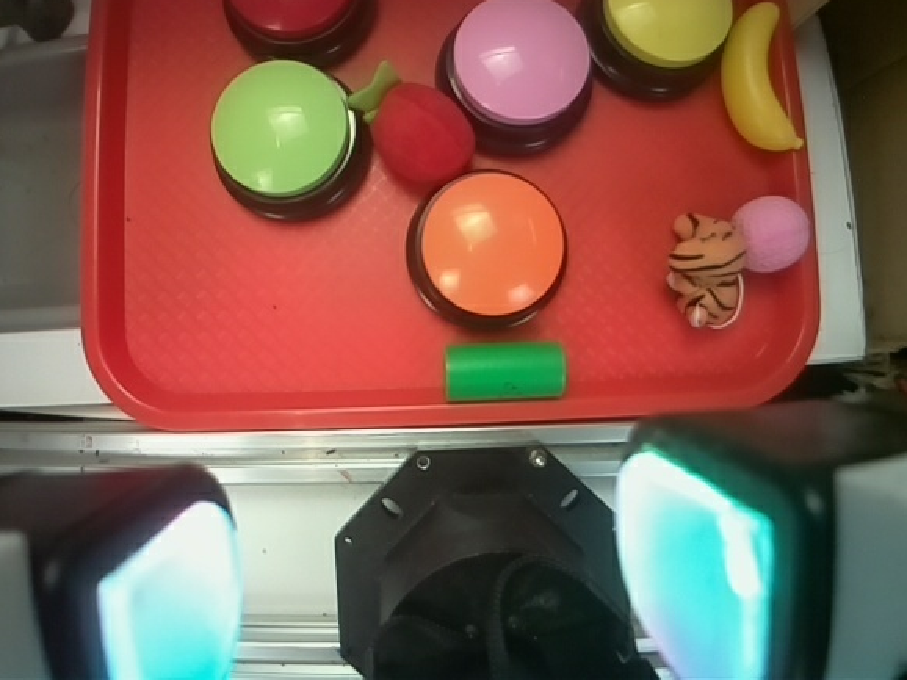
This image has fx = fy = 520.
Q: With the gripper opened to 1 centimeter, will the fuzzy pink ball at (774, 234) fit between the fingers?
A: no
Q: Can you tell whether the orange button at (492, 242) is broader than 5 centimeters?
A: yes
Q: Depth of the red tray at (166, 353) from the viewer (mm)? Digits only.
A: 293
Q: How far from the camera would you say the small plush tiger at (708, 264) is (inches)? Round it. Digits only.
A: 10
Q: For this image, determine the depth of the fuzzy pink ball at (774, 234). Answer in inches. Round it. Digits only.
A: 10
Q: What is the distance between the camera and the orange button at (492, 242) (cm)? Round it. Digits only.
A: 26
